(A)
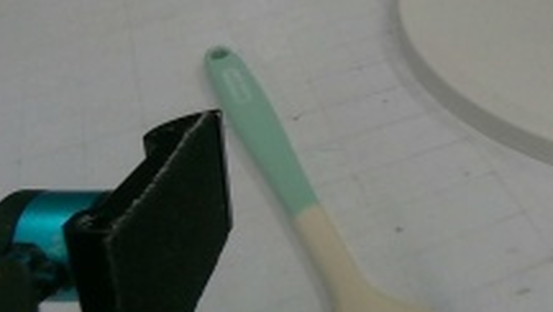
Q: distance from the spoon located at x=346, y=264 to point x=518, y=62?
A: Straight-line distance, the spoon located at x=346, y=264 to point x=518, y=62: 4.3 inches.
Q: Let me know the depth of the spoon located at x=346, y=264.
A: The spoon located at x=346, y=264 lies at roughly 7.0 inches from the camera.
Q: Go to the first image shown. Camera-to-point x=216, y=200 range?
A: The distance between the lens and point x=216, y=200 is 3.9 inches.
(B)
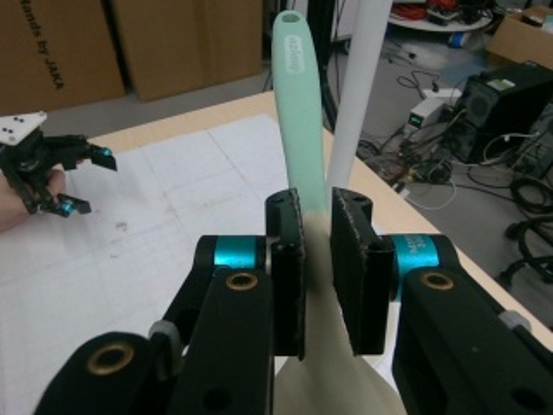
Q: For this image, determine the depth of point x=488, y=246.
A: The depth of point x=488, y=246 is 55.3 inches.
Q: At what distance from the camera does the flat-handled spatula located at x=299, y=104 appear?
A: From the lens, the flat-handled spatula located at x=299, y=104 is about 5.8 inches away.
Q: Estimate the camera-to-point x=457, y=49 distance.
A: From the viewpoint of this photo, point x=457, y=49 is 101.3 inches away.
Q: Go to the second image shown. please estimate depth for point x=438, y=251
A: Seen from the camera, point x=438, y=251 lies at a depth of 3.1 inches.
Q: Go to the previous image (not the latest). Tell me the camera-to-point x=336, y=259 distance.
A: The z-distance from the camera to point x=336, y=259 is 7.0 inches.
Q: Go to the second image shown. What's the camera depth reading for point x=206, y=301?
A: Point x=206, y=301 lies at roughly 2.4 inches from the camera.
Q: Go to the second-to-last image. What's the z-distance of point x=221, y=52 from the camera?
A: The distance from the camera to point x=221, y=52 is 10.1 inches.
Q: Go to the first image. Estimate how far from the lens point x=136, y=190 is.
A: From where the picture was taken, point x=136, y=190 is about 3.1 inches away.
